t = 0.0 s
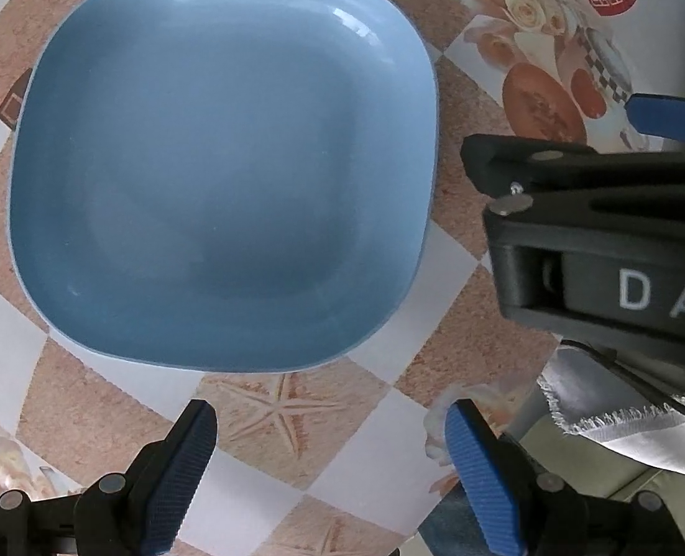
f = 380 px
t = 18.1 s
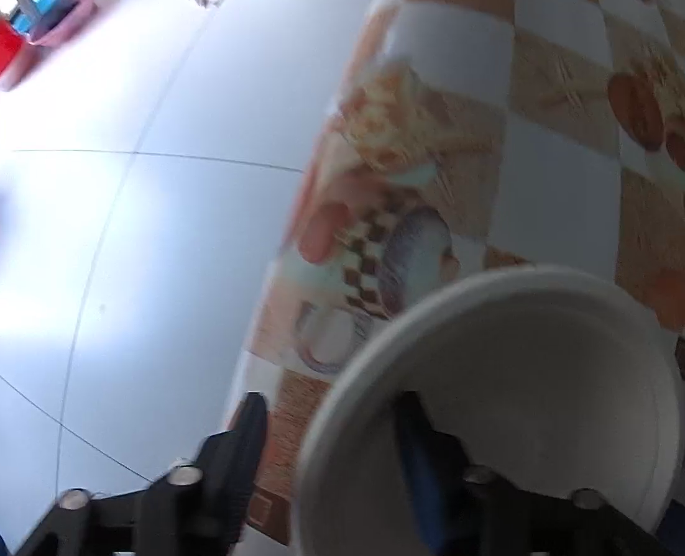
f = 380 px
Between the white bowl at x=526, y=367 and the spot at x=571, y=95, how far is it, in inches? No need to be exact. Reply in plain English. Straight line: 6 inches.
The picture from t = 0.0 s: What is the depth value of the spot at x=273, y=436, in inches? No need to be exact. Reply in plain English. It's 7 inches away.
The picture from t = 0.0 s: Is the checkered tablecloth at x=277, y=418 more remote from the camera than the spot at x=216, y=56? yep
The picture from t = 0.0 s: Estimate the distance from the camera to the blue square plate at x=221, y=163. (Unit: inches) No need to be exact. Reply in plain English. It's roughly 6 inches from the lens.
